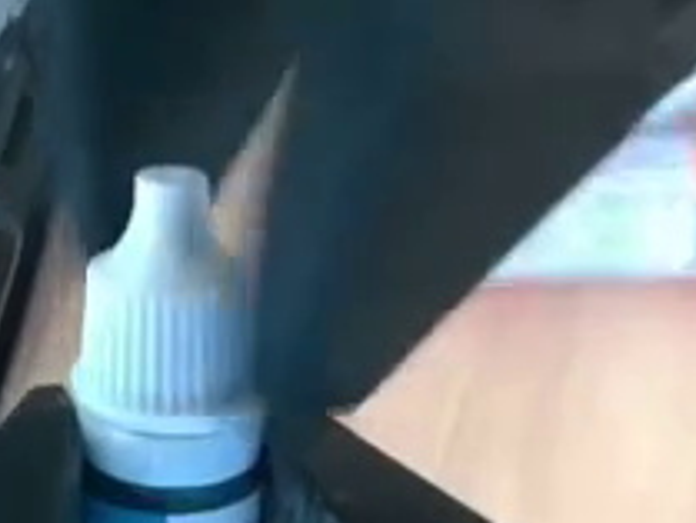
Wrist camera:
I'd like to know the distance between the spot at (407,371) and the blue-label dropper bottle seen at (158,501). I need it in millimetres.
214
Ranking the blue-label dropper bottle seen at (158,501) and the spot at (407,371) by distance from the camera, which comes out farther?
spot at (407,371)
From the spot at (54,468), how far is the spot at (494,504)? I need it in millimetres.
219
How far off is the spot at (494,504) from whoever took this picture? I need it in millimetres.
289
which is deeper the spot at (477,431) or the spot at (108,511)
spot at (477,431)
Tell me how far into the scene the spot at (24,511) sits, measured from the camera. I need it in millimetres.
75
